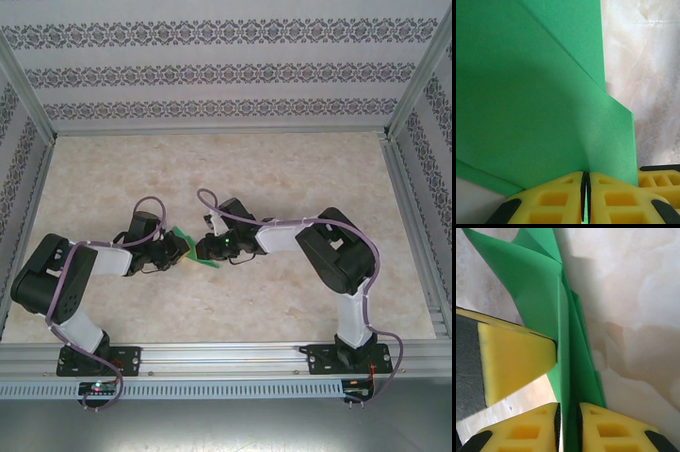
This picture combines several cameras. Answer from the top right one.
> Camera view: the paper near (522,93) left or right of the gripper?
left
